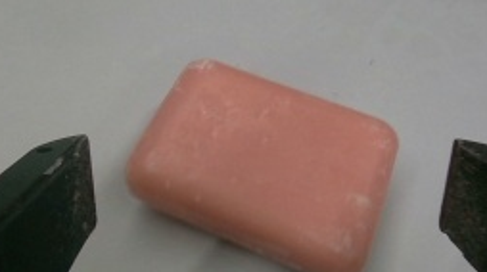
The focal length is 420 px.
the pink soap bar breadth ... 5 cm.
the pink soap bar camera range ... 13 cm.
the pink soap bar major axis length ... 7 cm.
